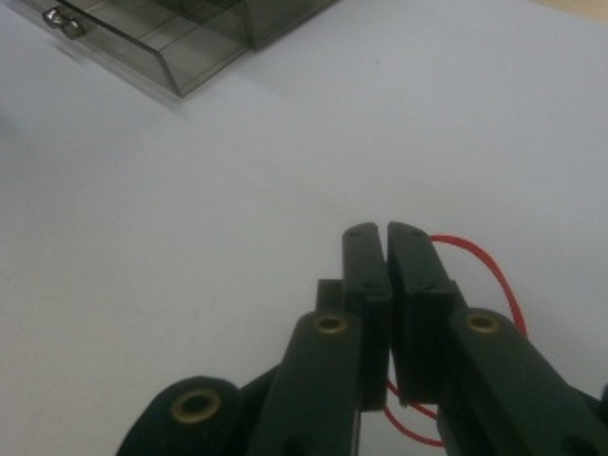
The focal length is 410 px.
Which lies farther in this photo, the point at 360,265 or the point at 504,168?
the point at 504,168

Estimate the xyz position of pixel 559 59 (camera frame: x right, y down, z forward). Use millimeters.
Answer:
(167, -110, 254)

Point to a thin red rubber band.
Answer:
(498,274)

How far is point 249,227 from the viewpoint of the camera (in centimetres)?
20.8

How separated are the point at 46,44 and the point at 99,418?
11.13 inches

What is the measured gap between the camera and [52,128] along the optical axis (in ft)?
0.873

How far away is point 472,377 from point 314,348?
2.4 cm

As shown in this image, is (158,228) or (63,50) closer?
(158,228)

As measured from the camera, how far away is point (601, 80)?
0.239 m

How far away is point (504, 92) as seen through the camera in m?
0.243

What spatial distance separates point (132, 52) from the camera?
0.933 ft

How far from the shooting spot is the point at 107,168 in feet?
0.792

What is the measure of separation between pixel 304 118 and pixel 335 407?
8.41 inches

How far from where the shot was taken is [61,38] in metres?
0.324

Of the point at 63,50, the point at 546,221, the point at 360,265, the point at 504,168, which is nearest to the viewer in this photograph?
the point at 360,265

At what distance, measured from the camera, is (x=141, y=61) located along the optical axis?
28.1 centimetres

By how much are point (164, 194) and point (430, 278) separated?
18.0 cm

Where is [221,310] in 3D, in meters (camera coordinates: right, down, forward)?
(-0.035, 0.036, 0.184)
